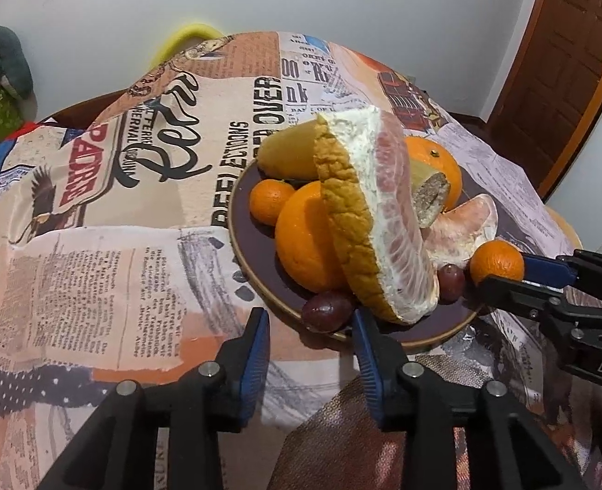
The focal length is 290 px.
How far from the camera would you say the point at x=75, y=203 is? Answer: I'd say 174 millimetres.
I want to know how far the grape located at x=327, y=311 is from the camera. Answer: Maybe 127 millimetres.
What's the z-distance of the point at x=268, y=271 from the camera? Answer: Roughly 154 millimetres from the viewpoint.
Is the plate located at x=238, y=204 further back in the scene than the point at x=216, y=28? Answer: No.
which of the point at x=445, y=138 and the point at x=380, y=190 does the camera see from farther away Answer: The point at x=445, y=138 is further.
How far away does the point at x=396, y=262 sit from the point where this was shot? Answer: Roughly 112 millimetres from the viewpoint.
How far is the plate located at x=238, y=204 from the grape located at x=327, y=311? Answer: It comes to 93 millimetres.
